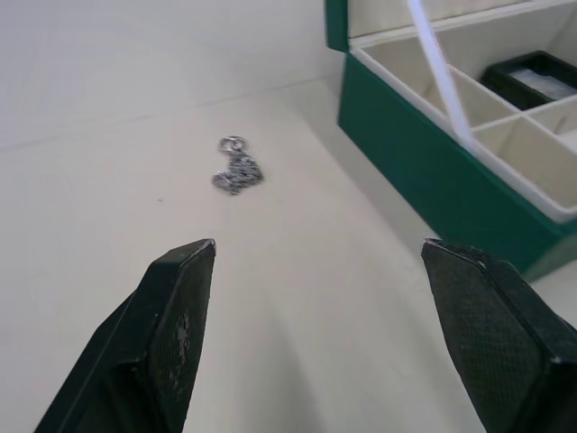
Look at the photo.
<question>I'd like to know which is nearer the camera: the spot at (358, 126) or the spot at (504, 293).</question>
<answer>the spot at (504, 293)</answer>
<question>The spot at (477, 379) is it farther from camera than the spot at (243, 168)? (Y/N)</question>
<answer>N</answer>
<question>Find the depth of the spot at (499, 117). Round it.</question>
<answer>around 25 cm</answer>
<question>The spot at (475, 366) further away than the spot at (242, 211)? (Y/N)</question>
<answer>N</answer>
